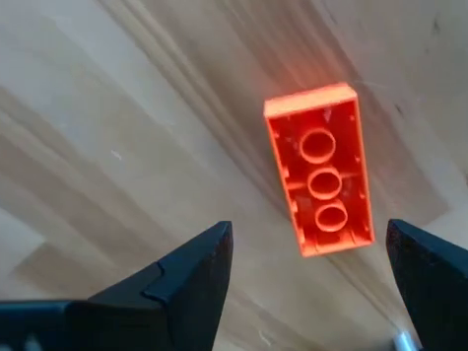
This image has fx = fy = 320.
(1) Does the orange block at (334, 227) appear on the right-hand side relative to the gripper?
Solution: yes
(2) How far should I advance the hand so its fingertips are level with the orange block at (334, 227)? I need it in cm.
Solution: ~2.3cm
